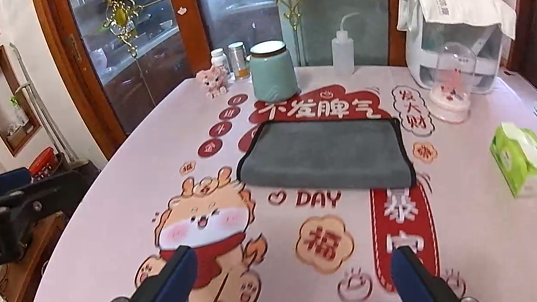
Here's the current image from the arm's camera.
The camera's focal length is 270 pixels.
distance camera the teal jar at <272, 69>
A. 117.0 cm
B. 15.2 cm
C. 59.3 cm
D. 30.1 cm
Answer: C. 59.3 cm
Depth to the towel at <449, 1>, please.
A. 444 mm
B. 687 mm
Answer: A. 444 mm
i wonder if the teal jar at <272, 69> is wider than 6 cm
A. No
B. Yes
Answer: B. Yes
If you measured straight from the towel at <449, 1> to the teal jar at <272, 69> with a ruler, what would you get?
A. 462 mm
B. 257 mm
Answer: A. 462 mm
